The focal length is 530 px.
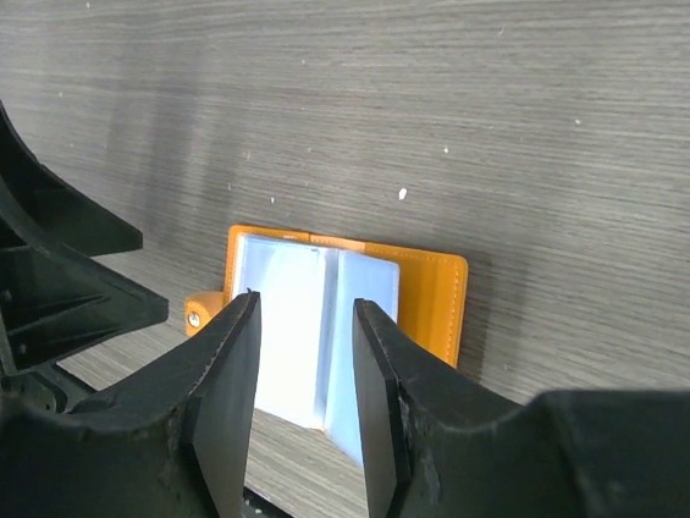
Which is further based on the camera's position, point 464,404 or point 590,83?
point 590,83

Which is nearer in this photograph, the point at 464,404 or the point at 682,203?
the point at 464,404

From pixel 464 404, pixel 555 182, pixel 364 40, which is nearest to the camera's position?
pixel 464 404

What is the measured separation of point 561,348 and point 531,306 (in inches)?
0.82

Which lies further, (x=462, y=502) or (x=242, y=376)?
(x=242, y=376)

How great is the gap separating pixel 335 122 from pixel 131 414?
9.10 inches

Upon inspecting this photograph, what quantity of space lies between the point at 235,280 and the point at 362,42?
14.7cm

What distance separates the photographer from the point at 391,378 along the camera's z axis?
0.089m

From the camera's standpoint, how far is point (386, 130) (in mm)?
264

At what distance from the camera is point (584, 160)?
0.219 metres

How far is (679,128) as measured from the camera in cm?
20.3

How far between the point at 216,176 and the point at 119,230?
7.6cm

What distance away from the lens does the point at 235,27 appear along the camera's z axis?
31.3cm

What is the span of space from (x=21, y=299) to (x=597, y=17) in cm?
27.4

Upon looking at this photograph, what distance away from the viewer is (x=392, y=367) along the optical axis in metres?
0.094

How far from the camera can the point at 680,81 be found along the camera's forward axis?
0.203 meters

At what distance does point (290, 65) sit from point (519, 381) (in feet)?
0.663

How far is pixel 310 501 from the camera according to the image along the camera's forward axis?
29.2 centimetres

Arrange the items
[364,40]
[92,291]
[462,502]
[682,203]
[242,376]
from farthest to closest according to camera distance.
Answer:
[364,40]
[92,291]
[682,203]
[242,376]
[462,502]

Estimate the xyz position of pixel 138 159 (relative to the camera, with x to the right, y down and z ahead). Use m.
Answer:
(-0.145, -0.070, 0.360)

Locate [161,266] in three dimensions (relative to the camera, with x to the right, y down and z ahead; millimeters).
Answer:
(-125, 5, 351)

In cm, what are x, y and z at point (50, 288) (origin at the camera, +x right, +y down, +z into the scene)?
(-13.6, 1.4, 23.5)

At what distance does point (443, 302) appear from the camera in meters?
0.216
